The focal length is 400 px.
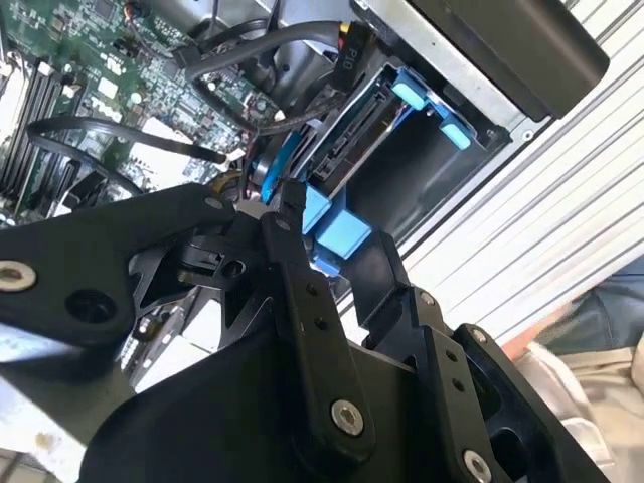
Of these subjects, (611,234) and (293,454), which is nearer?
(293,454)

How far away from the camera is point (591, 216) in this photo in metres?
0.387

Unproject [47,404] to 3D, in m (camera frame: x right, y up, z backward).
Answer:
(-0.040, -0.024, -0.057)

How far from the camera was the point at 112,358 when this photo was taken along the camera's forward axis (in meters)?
0.063

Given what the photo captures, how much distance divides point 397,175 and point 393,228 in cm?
5.4

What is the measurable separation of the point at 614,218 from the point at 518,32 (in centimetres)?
31.7

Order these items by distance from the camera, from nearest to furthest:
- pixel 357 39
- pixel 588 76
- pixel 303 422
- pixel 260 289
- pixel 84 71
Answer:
pixel 303 422 < pixel 260 289 < pixel 357 39 < pixel 588 76 < pixel 84 71

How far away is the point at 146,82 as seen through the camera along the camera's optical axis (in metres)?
0.318

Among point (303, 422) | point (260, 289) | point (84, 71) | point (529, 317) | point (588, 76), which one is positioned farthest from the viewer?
point (529, 317)

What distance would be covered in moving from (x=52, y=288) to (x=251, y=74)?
291mm

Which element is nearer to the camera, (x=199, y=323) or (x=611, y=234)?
(x=199, y=323)

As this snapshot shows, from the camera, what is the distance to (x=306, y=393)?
6.5 centimetres

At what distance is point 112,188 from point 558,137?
40.9 cm

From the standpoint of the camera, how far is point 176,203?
0.097m

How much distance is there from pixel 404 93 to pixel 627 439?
684mm

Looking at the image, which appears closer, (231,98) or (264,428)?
(264,428)

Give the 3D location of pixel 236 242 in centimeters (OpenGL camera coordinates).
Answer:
(-2.3, 0.0, -11.1)

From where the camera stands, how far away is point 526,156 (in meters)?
0.360

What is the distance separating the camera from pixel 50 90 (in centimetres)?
30.8

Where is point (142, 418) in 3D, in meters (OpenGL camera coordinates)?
(-0.025, -0.025, -0.056)

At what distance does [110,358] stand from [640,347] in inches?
32.67

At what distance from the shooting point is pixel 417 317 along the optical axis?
4.34 inches

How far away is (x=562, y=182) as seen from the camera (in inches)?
14.56
